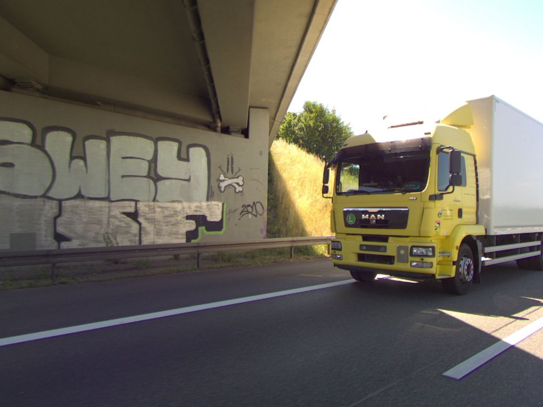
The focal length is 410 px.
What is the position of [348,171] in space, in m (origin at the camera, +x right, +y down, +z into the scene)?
(1.65, -0.67, 9.14)

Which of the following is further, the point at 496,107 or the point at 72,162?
the point at 72,162

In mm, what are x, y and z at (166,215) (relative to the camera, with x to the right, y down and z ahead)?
(-3760, 390, 14310)

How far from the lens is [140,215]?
1359 cm

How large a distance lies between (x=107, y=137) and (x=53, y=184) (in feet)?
7.49

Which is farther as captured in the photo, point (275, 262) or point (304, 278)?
point (275, 262)

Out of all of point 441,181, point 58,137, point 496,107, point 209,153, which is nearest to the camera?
point 441,181

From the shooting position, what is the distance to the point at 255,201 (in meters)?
17.3

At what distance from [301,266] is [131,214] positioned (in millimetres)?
5893

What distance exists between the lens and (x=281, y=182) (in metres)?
24.5

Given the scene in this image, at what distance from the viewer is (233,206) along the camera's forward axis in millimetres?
16515

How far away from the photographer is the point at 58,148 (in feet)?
38.2

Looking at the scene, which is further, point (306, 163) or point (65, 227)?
point (306, 163)

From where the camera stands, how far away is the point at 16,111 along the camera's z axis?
1084 centimetres

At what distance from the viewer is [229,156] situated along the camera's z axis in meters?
16.3

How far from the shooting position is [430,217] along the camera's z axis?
762 centimetres

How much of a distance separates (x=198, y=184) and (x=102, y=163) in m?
3.77

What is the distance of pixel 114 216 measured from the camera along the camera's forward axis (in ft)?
42.3

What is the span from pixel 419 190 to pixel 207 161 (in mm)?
9443

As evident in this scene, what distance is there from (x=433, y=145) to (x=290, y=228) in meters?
11.9

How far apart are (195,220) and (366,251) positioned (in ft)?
26.7

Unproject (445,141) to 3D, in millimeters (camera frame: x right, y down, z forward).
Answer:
(3181, -1096, 7910)

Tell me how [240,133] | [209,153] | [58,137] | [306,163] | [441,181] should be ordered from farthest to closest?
[306,163] → [240,133] → [209,153] → [58,137] → [441,181]
